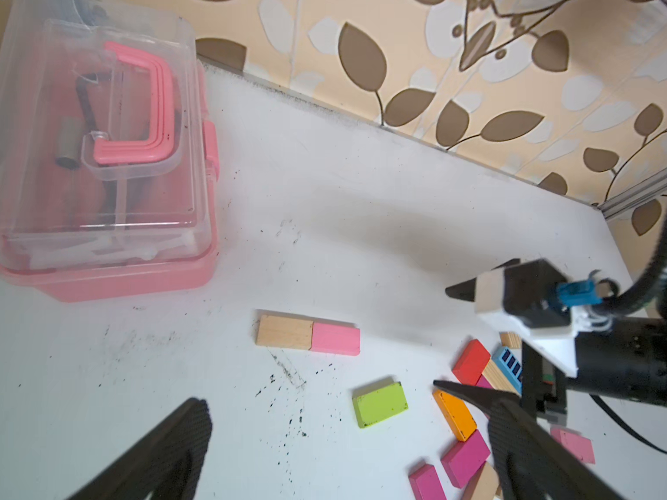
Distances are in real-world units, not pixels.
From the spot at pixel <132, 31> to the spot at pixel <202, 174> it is 18 centimeters.
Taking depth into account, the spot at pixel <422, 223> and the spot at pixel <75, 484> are 48 centimeters apart.
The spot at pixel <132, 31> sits 31 centimeters from the camera.
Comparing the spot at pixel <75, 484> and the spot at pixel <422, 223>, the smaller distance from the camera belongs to the spot at pixel <75, 484>.
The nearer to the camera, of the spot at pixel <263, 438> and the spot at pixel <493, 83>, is the spot at pixel <263, 438>.
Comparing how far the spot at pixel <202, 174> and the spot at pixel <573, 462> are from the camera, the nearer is the spot at pixel <573, 462>.
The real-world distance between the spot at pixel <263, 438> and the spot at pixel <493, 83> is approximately 62 centimeters.
